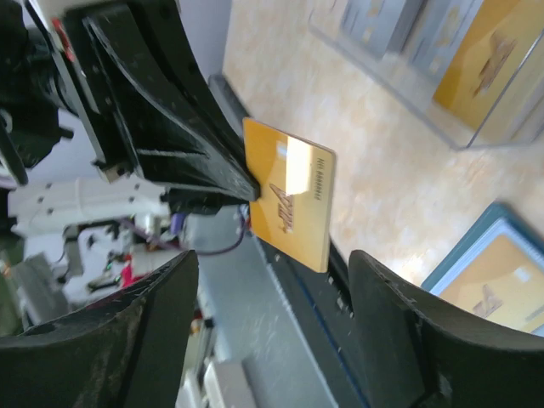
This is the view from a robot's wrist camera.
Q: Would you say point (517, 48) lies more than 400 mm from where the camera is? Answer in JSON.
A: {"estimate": false}
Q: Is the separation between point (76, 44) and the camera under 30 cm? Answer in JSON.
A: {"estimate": true}
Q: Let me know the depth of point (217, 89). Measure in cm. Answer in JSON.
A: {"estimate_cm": 75.6}
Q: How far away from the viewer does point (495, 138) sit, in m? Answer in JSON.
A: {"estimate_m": 0.202}
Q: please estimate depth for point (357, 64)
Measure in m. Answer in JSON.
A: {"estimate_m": 0.352}
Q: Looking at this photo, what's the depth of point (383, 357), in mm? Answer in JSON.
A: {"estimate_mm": 101}
